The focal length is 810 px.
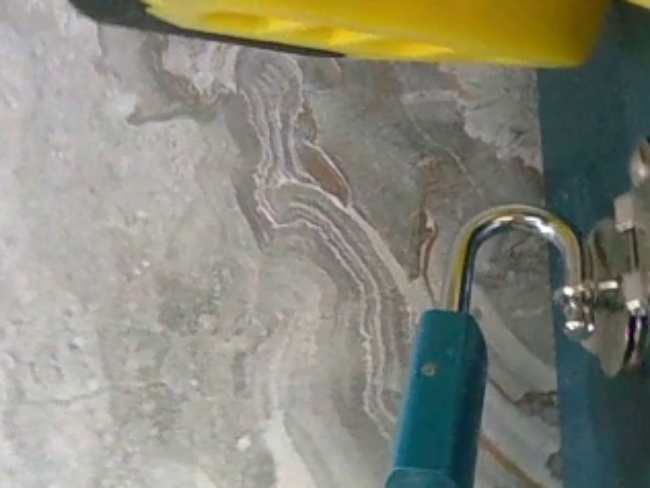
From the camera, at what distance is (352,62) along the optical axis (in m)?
0.180

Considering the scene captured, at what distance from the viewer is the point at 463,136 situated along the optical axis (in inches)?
6.74

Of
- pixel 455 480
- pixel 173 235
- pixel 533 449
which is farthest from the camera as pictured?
pixel 173 235

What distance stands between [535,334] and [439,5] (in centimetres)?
7.7

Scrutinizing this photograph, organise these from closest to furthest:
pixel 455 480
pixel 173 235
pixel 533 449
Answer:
pixel 455 480, pixel 533 449, pixel 173 235

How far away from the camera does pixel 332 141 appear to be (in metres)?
0.172

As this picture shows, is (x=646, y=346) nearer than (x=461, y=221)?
Yes

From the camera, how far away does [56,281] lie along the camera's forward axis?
162 millimetres

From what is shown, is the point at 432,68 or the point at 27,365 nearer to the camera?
the point at 27,365

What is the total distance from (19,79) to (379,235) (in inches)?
3.39

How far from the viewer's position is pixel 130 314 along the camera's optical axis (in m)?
0.158

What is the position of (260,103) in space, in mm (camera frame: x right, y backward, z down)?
(-14, -176, -30)

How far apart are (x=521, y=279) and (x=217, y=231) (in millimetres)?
62

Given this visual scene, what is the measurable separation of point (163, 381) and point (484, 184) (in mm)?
75

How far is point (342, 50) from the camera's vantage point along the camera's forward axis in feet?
0.354

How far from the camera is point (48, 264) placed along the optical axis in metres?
0.163

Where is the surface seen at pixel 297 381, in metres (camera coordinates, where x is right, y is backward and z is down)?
(-0.005, -0.151, 0.026)

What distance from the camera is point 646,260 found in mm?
87

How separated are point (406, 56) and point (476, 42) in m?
0.010

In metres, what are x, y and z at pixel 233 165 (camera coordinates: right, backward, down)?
(-0.019, -0.170, -0.016)

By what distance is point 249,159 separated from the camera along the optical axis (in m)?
0.171

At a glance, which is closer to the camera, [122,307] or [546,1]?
[546,1]

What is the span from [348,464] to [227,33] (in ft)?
0.263
